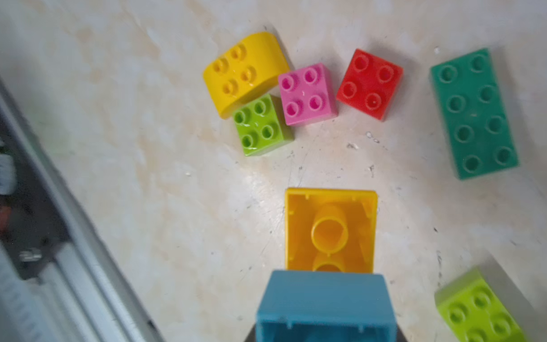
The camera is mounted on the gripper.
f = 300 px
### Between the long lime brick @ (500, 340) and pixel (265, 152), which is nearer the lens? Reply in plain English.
Depth-wise, of pixel (265, 152) and the long lime brick @ (500, 340), the nearer is the long lime brick @ (500, 340).

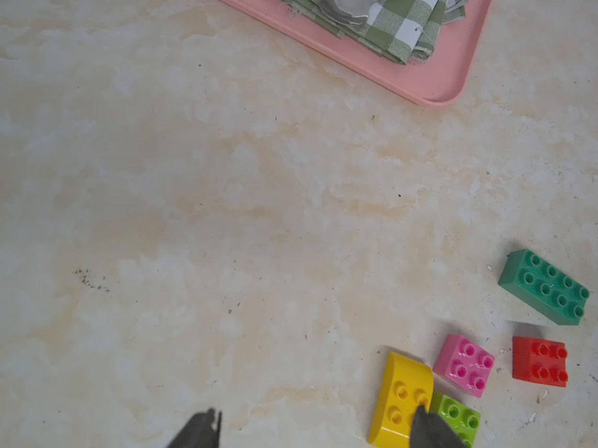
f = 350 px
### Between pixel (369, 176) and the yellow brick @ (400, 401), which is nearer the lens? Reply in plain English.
Depth-wise, of the yellow brick @ (400, 401) and pixel (369, 176), the nearer is the yellow brick @ (400, 401).

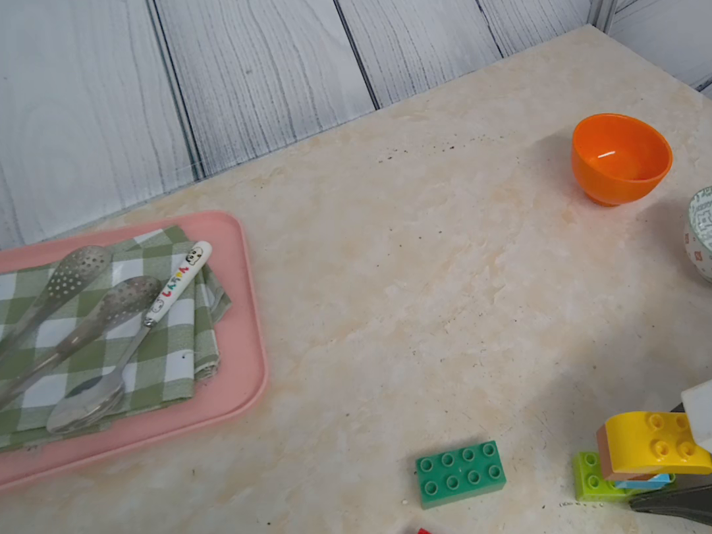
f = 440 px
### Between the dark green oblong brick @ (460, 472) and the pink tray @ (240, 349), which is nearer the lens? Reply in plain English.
Depth-wise, of the pink tray @ (240, 349) and the dark green oblong brick @ (460, 472), the nearer is the dark green oblong brick.

